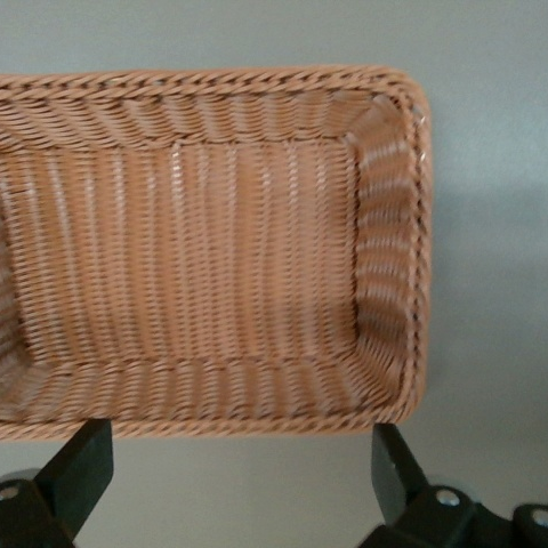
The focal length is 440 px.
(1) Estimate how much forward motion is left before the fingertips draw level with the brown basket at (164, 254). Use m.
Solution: About 0.192 meters along the axis.
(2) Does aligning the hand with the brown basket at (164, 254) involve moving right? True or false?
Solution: false
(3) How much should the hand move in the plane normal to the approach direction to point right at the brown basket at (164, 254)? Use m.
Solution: Shift 0.074 meters left and 0.065 meters up.
